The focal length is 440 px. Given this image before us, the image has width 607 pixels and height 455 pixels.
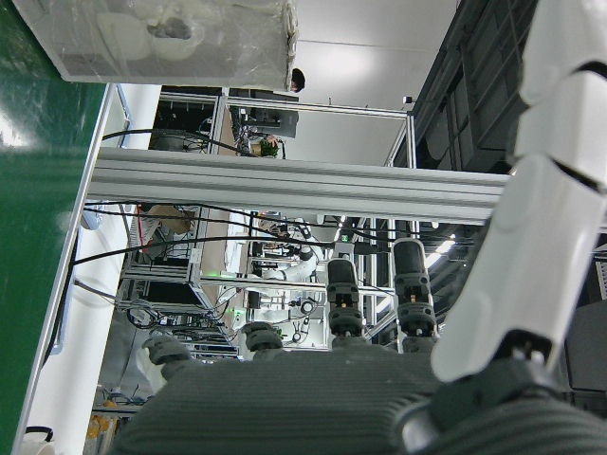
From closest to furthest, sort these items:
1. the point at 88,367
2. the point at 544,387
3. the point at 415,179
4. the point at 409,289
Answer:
1. the point at 544,387
2. the point at 409,289
3. the point at 415,179
4. the point at 88,367

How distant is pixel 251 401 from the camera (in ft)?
0.388

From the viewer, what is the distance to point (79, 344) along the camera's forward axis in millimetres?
975

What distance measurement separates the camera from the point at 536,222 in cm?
10.7

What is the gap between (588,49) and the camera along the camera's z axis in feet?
0.405

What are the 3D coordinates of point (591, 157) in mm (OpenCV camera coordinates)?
(71, -18, 109)

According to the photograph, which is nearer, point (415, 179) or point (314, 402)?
point (314, 402)

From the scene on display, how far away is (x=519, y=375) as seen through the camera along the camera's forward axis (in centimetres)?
10.1

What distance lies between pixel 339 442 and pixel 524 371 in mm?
47

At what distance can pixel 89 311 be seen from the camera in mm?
988

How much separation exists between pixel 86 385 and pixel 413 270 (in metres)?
0.999

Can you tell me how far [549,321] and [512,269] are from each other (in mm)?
14

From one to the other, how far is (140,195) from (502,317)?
19.82 inches

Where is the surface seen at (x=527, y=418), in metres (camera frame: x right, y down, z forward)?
(0.049, 0.041, 0.096)

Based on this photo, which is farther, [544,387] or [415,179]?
[415,179]

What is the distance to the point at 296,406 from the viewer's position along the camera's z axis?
0.384 feet

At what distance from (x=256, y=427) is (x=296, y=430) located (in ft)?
0.033

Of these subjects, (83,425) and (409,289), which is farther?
(83,425)

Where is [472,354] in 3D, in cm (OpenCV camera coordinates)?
(4.2, 3.1, 10.9)

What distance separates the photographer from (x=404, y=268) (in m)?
0.250

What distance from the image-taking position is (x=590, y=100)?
4.48 inches

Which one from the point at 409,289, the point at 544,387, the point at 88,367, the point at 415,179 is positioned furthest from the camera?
the point at 88,367
